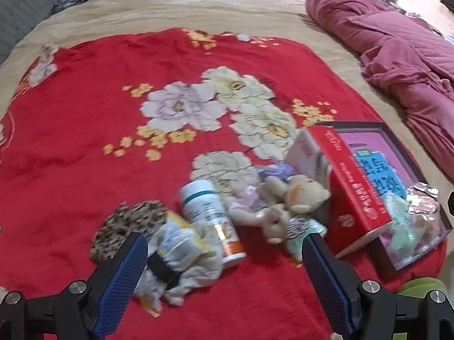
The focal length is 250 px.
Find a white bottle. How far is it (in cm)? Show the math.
Location: (203, 209)
Opposite edges: (190, 182), (231, 266)
Span in pixels = √((231 − 190)² + (266 − 182)²) = 93 px
Physical span ≈ 11.2 cm
Depth = focal length × physical span ÷ span in pixels = 250 × 11.2 ÷ 93 = 30.1 cm
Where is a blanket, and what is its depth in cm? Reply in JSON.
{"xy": [107, 122], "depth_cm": 40.1}
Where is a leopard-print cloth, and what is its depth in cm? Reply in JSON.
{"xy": [143, 218], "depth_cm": 27.4}
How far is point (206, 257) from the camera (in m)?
0.246
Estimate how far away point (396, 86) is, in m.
0.633
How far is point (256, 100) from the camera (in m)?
0.514
